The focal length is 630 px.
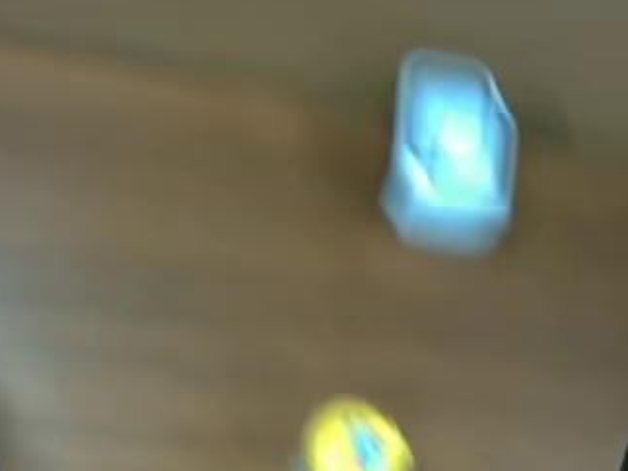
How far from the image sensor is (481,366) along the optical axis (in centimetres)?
53.7

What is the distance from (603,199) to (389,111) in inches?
9.41

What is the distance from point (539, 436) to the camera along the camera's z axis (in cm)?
51.8

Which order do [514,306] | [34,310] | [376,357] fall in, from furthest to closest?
[514,306], [376,357], [34,310]

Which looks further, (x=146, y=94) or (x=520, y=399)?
(x=146, y=94)

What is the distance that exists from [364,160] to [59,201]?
28.1 cm

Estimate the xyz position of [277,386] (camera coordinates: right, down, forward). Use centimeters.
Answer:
(-2.9, 11.9, 49.4)

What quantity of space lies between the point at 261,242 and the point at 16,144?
0.758ft

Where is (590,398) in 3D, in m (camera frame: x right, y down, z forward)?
(0.238, 0.140, 0.544)

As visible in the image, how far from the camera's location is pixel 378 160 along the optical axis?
61.9cm

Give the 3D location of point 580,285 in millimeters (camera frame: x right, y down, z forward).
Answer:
(251, 47, 598)

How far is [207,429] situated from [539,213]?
382mm

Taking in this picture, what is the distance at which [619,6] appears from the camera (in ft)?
1.69

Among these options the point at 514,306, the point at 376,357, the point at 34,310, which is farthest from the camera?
the point at 514,306

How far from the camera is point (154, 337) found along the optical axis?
492 millimetres

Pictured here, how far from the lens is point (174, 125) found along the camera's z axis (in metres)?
0.59

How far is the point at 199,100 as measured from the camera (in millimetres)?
610

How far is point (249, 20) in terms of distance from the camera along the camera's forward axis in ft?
1.85

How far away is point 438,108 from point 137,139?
271 mm

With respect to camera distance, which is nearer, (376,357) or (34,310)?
(34,310)

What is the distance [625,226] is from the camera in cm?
64.3

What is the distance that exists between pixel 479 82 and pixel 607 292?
0.23m

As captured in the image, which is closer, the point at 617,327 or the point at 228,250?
the point at 228,250
